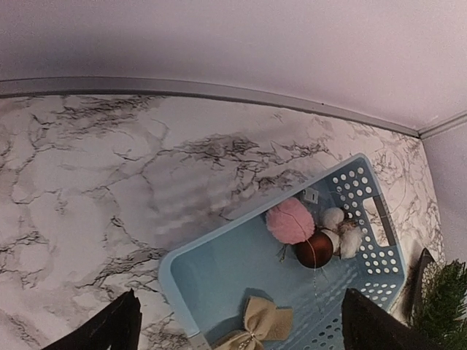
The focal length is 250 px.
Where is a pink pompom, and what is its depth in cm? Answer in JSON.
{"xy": [289, 222], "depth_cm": 26.8}
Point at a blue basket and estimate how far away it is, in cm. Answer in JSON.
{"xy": [208, 277], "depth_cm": 25.4}
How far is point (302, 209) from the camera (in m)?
0.277
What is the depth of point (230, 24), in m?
0.233
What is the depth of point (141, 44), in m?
0.236
